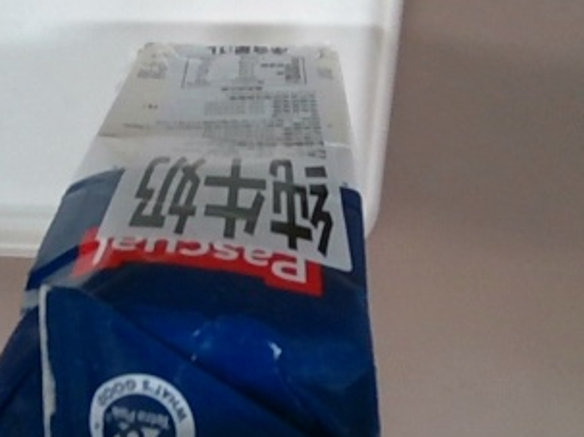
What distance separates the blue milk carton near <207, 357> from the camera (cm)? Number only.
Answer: 10.3
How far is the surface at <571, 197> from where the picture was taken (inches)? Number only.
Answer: 14.2
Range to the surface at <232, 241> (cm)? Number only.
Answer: 12.4
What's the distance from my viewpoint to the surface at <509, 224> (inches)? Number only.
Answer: 14.5
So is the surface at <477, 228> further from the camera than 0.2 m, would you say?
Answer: Yes.
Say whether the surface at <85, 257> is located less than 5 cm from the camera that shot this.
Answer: No.
